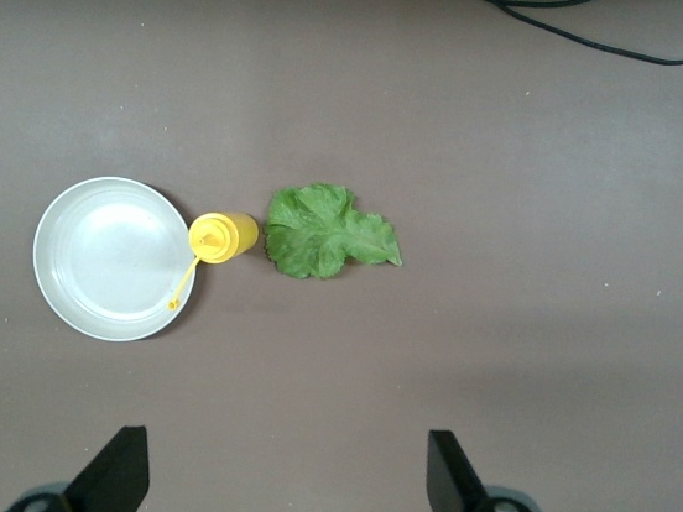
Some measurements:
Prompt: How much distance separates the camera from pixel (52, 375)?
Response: 60.2 cm

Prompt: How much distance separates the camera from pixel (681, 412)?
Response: 60.0 cm

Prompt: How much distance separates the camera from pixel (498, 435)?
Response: 60.2 cm

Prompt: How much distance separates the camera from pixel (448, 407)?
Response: 59.9 cm

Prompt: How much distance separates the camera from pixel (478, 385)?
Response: 59.6 cm

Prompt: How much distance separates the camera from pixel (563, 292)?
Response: 58.6 cm

